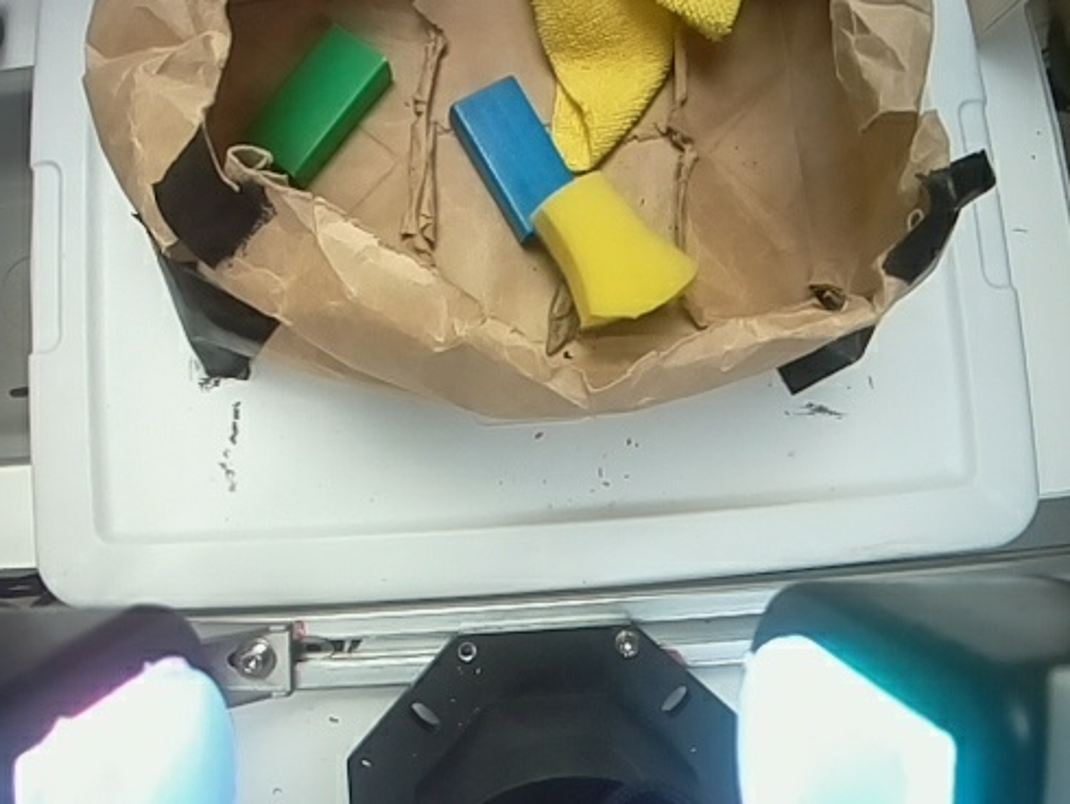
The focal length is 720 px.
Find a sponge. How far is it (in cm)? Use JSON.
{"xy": [621, 272], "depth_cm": 25.3}
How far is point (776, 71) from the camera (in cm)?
29.2
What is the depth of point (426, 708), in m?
0.268
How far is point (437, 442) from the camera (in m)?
0.290
